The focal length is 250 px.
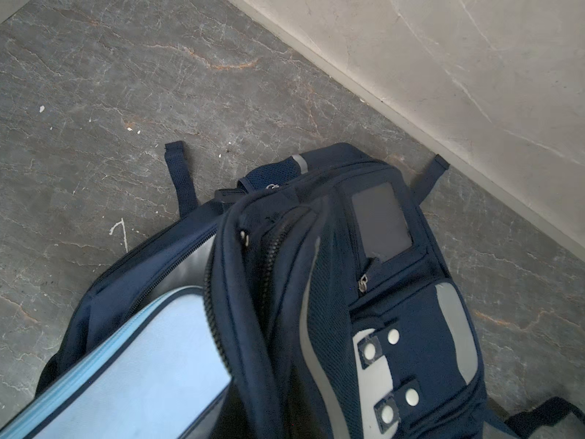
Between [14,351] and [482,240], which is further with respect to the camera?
[482,240]

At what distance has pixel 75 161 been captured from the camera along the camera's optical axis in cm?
31.6

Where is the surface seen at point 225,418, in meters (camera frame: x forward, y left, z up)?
(0.060, 0.017, -0.047)

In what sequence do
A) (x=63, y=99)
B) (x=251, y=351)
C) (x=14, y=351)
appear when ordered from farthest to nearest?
(x=63, y=99) → (x=14, y=351) → (x=251, y=351)

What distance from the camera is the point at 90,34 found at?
0.36 m

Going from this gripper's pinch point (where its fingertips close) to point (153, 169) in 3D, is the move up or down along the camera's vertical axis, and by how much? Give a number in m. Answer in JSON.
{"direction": "up", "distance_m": 0.117}

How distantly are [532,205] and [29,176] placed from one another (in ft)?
2.45

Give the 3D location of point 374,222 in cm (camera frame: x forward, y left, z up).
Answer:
(27.5, -8.6, -0.3)

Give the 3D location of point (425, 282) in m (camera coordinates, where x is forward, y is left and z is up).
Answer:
(0.288, -0.144, -0.065)

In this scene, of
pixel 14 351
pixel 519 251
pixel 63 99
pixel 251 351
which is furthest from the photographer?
pixel 519 251

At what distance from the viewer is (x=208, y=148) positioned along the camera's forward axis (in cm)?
35.4

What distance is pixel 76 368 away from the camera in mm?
134

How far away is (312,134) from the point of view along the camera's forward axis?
38.9cm

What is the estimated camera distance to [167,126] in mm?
350

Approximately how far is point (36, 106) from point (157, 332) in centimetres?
40.7

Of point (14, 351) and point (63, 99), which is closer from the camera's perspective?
point (14, 351)

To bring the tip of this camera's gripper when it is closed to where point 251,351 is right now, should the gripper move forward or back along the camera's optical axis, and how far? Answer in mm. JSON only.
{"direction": "back", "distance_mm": 21}

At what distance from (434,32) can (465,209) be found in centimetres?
23.6

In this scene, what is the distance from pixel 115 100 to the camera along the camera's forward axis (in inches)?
13.54

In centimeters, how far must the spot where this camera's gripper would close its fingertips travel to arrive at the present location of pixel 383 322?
19.1

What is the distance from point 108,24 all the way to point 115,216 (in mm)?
302

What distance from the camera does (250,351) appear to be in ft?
0.24

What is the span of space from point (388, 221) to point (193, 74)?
0.35 m

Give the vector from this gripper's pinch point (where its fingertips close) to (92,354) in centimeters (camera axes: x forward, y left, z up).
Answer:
(4.5, 11.1, -2.7)

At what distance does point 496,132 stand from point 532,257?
0.19 meters

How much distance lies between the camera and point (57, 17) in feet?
1.16

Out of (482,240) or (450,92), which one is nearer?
(450,92)
